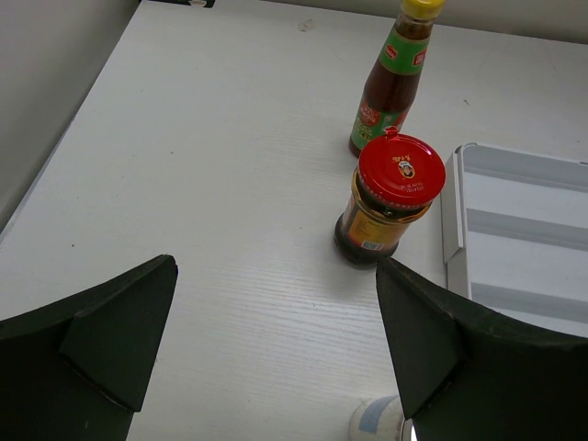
What's the distance to the red-lidded jar from the camera position (metres)? Roughly is fine. Answer: The depth is 0.26 metres.
How about the red-lidded jar, does it exceed 0.07 metres across? Answer yes or no. Answer: no
The tray — depth (metres)? Roughly is fine. Answer: 0.41 metres, roughly.
